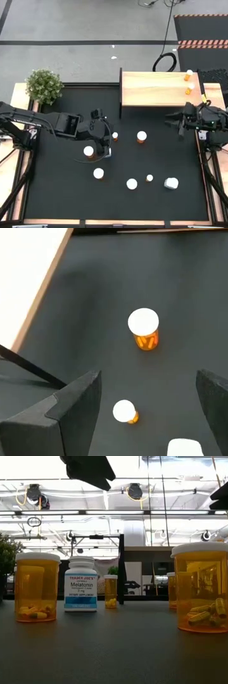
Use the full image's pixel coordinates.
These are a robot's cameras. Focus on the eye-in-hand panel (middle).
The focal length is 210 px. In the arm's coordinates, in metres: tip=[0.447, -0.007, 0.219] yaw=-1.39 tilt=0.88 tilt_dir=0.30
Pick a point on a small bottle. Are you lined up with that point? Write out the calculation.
Small bottle: at (126, 411)
Where the gripper would land if lowered straight down: (159, 431)
Error right in the image ≈ -0.038 m
Error up in the image ≈ 0.018 m
Image right, in the arm's axes = (cos(yaw), sin(yaw)) = (cos(-1.39), sin(-1.39)) = (0.180, -0.984)
Image up, in the arm's axes = (-sin(yaw), cos(yaw)) = (0.984, 0.180)
Move = error right × image right + error up × image up = -0.038 × (0.180, -0.984) + 0.018 × (0.984, 0.180) = (0.011, 0.041) m
Goal = tip + move = (0.447, -0.007) + (0.011, 0.041) = (0.458, 0.034) m
Distance to move = √(0.011² + 0.041²) = 0.042 m
Lined up (within 0.02 m)? 0.042 ≥ 0.02, so no
